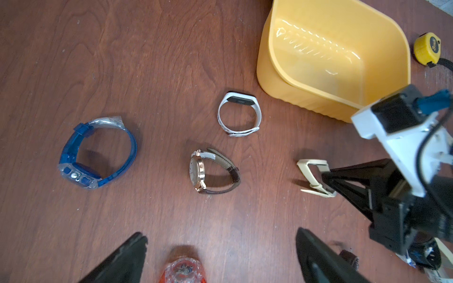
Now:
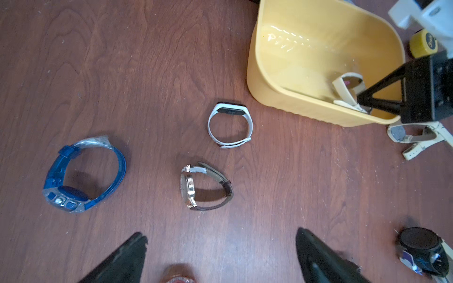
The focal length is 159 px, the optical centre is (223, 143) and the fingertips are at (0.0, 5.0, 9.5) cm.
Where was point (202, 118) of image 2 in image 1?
[212, 106]
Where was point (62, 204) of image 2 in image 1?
[77, 179]
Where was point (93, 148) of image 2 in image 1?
[106, 129]
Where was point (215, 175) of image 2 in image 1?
[224, 162]
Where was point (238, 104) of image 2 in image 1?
[248, 94]
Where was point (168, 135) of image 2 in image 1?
[179, 120]
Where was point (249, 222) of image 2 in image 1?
[254, 209]
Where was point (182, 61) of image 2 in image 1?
[194, 49]
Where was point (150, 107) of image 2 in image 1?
[162, 93]
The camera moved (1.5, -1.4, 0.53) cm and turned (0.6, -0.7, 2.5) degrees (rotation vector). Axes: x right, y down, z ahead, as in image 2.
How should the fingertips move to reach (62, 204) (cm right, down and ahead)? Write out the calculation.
In image 1: (77, 179)
Lens distortion: small
Corrected for the turn = (77, 179) rotated by (-0.6, 0.7, -2.5) degrees = (82, 187)
Disparity in x = 82 - 62 = 20 px
Pixels from centre = 82 - 223 = -141 px
Depth = (focal length * move right - pixels from centre * move ahead) / disparity = (159 * 1.5 - (-141) * 0.53) / 20 = (238.5 - (-74.73)) / 20 = 313.23 / 20 = 15.7 cm
Right of the camera ≈ -16.1 cm
Down from the camera ≈ 5.7 cm
Offset = (right, down, depth) - fingertips = (-16.1, 5.7, 15.7) - (0.0, 5.0, 9.5) = (-16.1, 0.7, 6.2) cm
Would closing now pinch that exact spot? no
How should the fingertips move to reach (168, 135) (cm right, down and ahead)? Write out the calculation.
In image 1: (179, 120)
Lens distortion: small
Corrected for the turn = (179, 120) rotated by (-0.6, 0.7, -2.5) degrees = (180, 124)
Disparity in x = 180 - 168 = 12 px
Pixels from centre = 180 - 223 = -43 px
Depth = (focal length * move right - pixels from centre * move ahead) / disparity = (159 * 1.5 - (-43) * 0.53) / 12 = (238.5 - (-22.79)) / 12 = 261.29 / 12 = 21.8 cm
Right of the camera = (x - centre x) * depth / focal length = (168 - 223) * 21.8 / 159 = -7.5 cm
Down from the camera = (y - centre y) * depth / focal length = (135 - 143) * 21.8 / 159 = -1.1 cm
Offset = (right, down, depth) - fingertips = (-7.5, -1.1, 21.8) - (0.0, 5.0, 9.5) = (-7.5, -6.1, 12.3) cm
Would closing now pinch that exact spot? no
